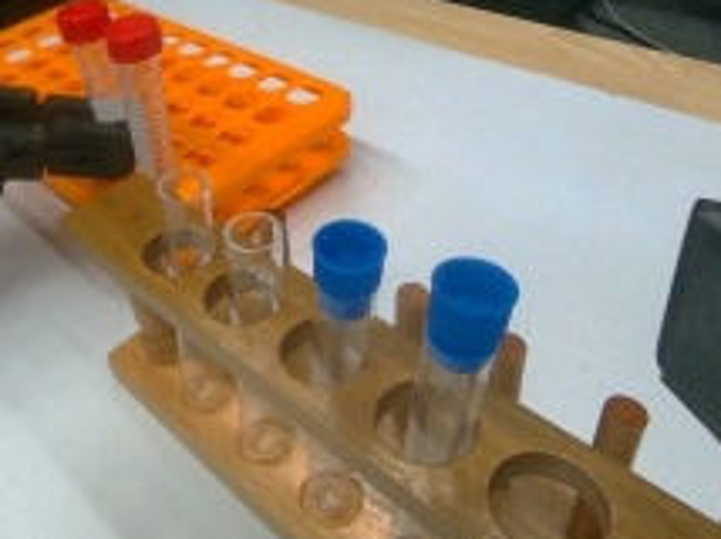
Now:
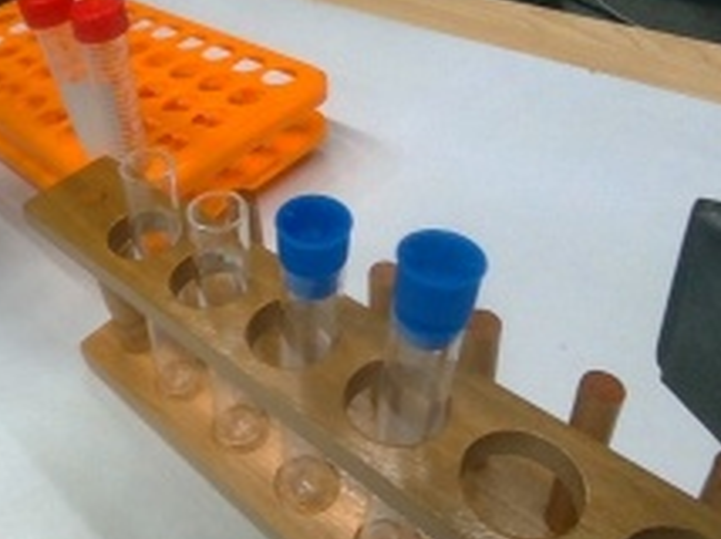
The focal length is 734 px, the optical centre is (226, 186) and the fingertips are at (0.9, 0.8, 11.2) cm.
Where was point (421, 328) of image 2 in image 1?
[453, 352]
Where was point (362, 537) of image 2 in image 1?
out of view
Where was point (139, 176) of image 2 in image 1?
[175, 196]
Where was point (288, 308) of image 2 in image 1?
[320, 327]
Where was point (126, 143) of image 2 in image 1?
[156, 160]
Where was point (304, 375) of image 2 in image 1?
[335, 393]
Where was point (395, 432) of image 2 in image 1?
[422, 451]
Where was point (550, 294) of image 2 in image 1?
[573, 318]
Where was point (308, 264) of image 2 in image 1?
[342, 287]
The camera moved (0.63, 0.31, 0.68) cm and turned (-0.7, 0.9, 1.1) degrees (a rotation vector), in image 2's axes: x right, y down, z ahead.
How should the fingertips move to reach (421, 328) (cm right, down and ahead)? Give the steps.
In image 1: (453, 352)
Lens distortion: small
Without the rotation = (453, 352) rotated by (0.7, -0.9, -1.1) degrees = (443, 338)
Parallax in x = 443 − 421 = 22 px
Pixels from centre = 443 − 226 = 217 px
Depth = (focal length × move right − pixels from centre × move ahead) ÷ parallax = (734 × 0.63 − 217 × 0.68) ÷ 22 = (462.42 − 147.56) ÷ 22 = 314.86 ÷ 22 = 14.3 cm
Right of the camera = (x − centre x) × depth ÷ focal length = (421 − 226) × 14.3 ÷ 734 = 3.8 cm
Down from the camera = (y − centre y) × depth ÷ focal length = (328 − 186) × 14.3 ÷ 734 = 2.8 cm
From the fingertips = (right, down, depth) − fingertips = (3.8, 2.8, 14.3) − (0.9, 0.8, 11.2) = (2.9, 2.0, 3.1) cm
Between the fingers? no
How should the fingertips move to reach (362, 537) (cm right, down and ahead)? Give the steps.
In image 1: out of view, so can't triangulate
Estimated depth ≈ 20.4 cm
Right of the camera = (x − centre x) × depth ÷ focal length = (362 − 226) × 20.4 ÷ 734 = 3.8 cm
Down from the camera = (y − centre y) × depth ÷ focal length = (537 − 186) × 20.4 ÷ 734 = 9.8 cm
From the fingertips = (right, down, depth) − fingertips = (3.8, 9.8, 20.4) − (0.9, 0.8, 11.2) = (2.9, 9.0, 9.2) cm
Between the fingers? no
